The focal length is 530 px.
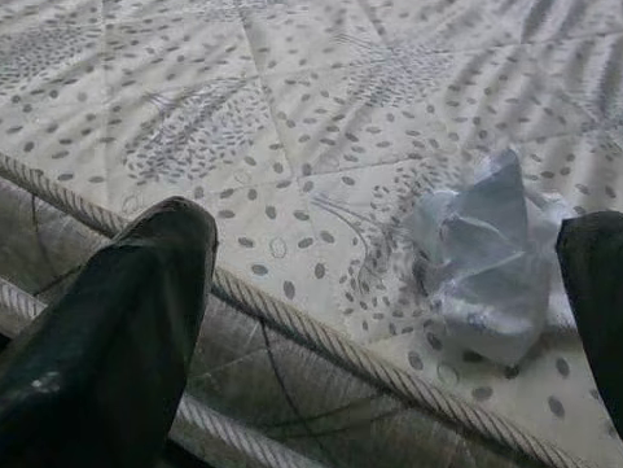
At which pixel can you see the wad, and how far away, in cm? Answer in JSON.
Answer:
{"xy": [492, 257], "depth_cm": 19.5}

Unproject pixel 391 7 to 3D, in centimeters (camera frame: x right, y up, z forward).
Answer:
(6.4, 18.0, 40.9)

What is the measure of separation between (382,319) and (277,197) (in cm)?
8.7

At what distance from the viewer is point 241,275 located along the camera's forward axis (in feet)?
0.814

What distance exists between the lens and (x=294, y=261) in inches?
9.92

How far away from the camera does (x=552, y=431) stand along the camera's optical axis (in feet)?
0.651

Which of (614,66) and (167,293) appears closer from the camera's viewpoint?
(167,293)

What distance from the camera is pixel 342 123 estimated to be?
12.39 inches

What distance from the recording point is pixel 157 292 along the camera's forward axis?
7.4 centimetres

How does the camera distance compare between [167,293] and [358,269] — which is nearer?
[167,293]

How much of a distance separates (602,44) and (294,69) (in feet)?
0.762

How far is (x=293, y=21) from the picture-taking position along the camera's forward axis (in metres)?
0.396

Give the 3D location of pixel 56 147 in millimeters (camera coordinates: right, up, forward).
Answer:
(-145, 50, 309)

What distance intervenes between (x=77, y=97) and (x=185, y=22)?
107 millimetres

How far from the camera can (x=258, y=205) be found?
274 millimetres

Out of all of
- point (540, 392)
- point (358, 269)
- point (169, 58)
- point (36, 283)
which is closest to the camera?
point (540, 392)

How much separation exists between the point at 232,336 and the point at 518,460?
12.7 cm

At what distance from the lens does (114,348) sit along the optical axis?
63mm
